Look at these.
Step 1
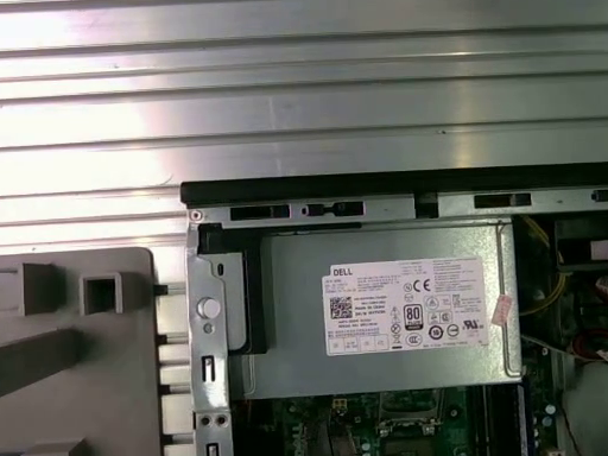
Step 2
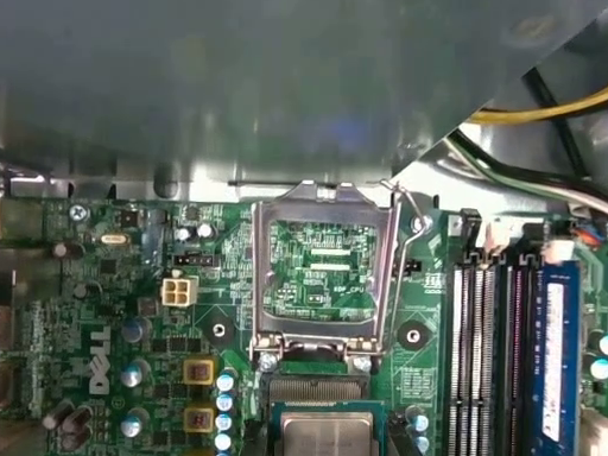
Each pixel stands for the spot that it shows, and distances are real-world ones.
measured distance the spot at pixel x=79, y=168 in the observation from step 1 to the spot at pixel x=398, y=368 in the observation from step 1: 30.3 cm
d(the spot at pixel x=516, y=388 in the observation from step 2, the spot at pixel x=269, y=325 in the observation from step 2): 9.6 cm
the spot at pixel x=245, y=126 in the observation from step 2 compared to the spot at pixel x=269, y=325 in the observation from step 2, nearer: The spot at pixel x=245, y=126 in the observation from step 2
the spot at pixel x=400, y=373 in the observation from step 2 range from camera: 18.0 cm
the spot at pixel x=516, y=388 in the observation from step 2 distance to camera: 17.3 cm
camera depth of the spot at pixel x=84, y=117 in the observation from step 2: 10.0 cm
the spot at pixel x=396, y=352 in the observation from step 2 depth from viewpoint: 18.0 cm
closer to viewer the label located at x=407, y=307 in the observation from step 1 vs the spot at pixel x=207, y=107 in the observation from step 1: The label located at x=407, y=307 in the observation from step 1
